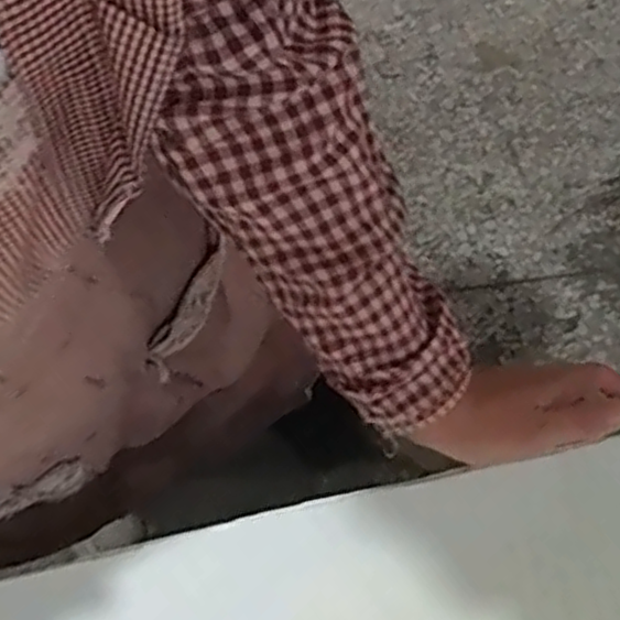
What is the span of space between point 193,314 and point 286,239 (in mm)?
142

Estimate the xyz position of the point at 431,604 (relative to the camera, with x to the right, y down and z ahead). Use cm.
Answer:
(7.0, 16.2, 45.2)

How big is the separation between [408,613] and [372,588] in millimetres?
24

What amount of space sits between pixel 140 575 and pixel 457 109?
1.140 meters

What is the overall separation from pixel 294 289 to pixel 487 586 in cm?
20.3

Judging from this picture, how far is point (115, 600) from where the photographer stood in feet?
1.538

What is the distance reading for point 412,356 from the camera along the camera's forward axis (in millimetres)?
407

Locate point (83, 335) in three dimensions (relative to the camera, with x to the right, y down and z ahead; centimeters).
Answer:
(-10.9, 1.0, 41.3)

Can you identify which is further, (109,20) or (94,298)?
(94,298)

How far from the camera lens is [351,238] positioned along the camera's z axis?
0.375m

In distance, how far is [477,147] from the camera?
4.517 feet

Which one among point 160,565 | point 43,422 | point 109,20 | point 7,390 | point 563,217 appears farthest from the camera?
point 563,217

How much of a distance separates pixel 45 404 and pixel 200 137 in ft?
0.538

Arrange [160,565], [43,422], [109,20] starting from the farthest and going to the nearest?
[160,565] → [43,422] → [109,20]

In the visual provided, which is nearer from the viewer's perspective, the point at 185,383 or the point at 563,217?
the point at 185,383

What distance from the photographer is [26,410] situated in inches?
16.12

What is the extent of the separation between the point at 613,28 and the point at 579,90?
17.3 cm

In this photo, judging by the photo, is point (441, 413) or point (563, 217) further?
point (563, 217)

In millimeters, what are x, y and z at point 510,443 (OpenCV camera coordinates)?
(112, 73, 432)

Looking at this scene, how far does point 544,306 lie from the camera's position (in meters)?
1.275

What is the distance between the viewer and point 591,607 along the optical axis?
43.9 centimetres

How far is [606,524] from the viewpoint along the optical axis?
1.480 feet

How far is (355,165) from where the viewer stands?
364 millimetres
